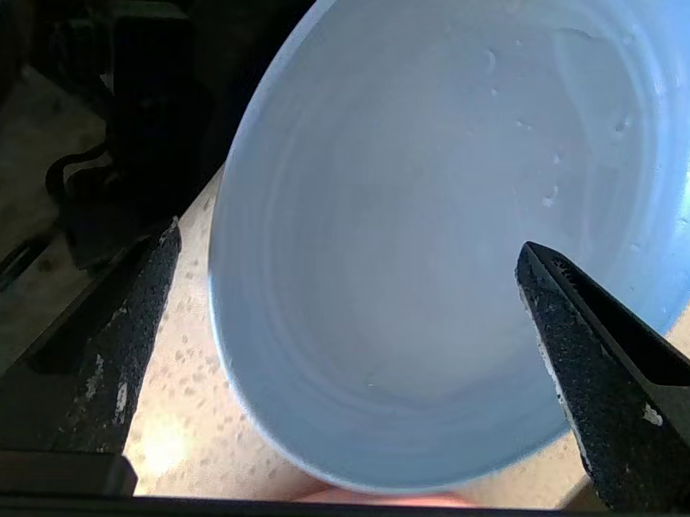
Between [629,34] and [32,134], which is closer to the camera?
[32,134]

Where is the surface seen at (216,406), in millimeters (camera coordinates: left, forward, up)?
(47, 168, -55)

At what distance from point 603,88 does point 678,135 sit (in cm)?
4.0

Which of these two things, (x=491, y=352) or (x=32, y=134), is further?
(x=491, y=352)

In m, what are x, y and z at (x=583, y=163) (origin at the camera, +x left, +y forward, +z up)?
(-0.087, 0.177, 0.035)

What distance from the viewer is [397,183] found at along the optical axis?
0.490 feet

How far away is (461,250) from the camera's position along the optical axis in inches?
6.59

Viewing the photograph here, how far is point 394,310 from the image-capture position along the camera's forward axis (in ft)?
0.542

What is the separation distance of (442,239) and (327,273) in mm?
42

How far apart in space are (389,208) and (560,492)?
23.7 cm

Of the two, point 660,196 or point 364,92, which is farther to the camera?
point 660,196

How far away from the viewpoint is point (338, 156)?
138 mm

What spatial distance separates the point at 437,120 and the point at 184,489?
6.35 inches

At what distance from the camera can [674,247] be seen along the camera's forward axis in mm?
197

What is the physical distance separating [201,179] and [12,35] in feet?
0.185

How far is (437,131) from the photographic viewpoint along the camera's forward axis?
14.9 cm

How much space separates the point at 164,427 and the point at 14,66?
122 millimetres

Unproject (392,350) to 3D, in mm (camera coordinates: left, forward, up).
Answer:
(-17, 171, -34)

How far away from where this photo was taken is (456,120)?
5.92 inches

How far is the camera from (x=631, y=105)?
0.176 m

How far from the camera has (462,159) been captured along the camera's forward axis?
0.156m
